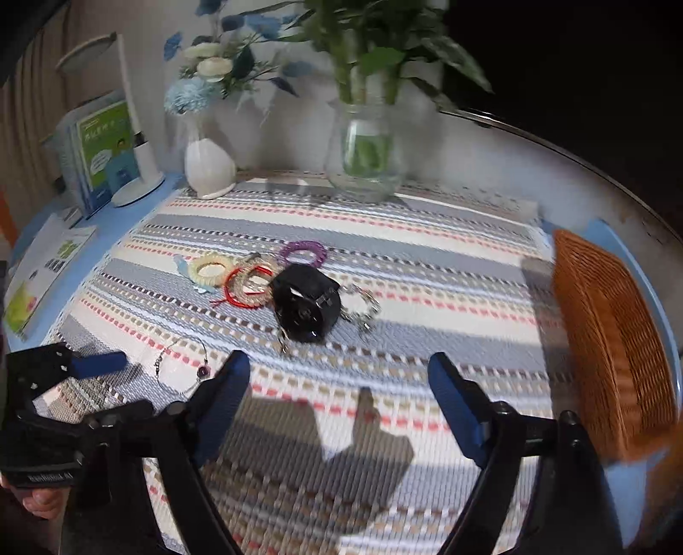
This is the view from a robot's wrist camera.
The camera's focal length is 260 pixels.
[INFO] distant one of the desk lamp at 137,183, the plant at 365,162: the desk lamp
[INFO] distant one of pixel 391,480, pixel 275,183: pixel 275,183
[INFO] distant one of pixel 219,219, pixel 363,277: pixel 219,219
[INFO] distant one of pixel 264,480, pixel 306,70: pixel 306,70
